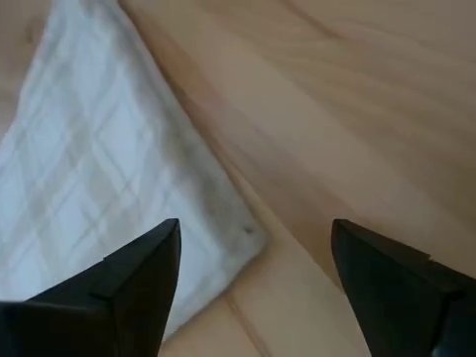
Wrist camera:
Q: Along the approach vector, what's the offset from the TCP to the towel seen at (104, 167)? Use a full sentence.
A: Along the tool axis, the towel seen at (104, 167) sits beyond the tool tip by 10.6 cm.
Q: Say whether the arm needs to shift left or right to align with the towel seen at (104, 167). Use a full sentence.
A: The towel seen at (104, 167) is positioned to the gripper's left.
